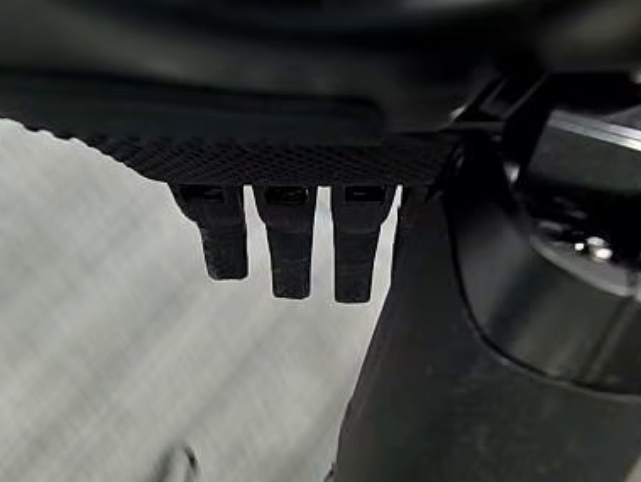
The camera sees the point at (176, 46) at a depth of 5.4 centimeters.
Measured from the camera, the closer of the point at (535, 464) and the point at (48, 288) is the point at (535, 464).
Comparing how far the point at (180, 156) and the point at (159, 415) are from the camera, the nearer is the point at (180, 156).
In this photo, of the point at (624, 357) and the point at (239, 435), the one closer to the camera is the point at (624, 357).
The segment joining the point at (176, 46) and the point at (239, 435) has a length of 60.8 centimeters.
